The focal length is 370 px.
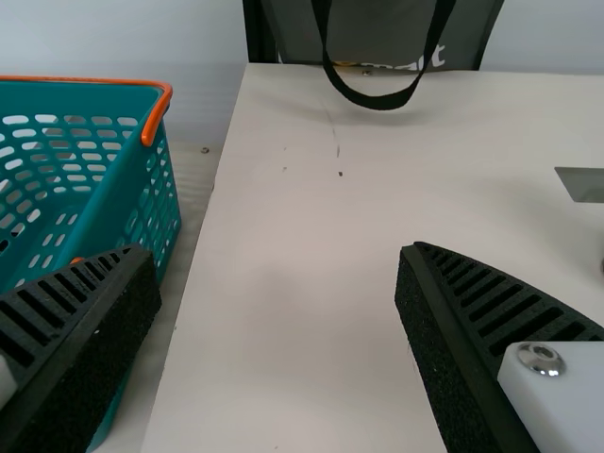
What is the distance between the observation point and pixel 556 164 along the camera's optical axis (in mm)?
396

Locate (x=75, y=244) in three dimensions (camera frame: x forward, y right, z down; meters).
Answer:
(0.247, -0.154, 0.016)

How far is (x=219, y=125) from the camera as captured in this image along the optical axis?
0.83 metres

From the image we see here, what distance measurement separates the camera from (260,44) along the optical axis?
1.681ft

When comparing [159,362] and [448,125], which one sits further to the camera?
[448,125]

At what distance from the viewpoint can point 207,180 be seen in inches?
22.75

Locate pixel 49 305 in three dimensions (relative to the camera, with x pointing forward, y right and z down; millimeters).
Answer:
(85, -59, 20)

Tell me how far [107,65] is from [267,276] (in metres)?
0.66

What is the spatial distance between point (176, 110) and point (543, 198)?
2.334 ft

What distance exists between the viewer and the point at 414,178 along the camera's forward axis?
1.245ft

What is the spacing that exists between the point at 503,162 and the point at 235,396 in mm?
353

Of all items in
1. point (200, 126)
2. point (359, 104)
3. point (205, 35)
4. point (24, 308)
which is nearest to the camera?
point (24, 308)

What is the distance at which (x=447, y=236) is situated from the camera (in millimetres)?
332

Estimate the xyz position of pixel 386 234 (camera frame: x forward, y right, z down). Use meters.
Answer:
(0.333, 0.076, 0.012)

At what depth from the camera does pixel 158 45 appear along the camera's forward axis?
0.69 m

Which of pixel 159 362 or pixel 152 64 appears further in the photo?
pixel 152 64

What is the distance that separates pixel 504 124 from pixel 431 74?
13.1cm

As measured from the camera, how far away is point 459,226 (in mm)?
340

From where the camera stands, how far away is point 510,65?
0.71 meters

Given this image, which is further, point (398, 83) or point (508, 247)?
point (398, 83)

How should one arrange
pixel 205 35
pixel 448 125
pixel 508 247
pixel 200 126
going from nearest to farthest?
pixel 508 247
pixel 448 125
pixel 205 35
pixel 200 126

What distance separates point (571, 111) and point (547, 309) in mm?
497

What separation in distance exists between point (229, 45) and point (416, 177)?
49.6 cm
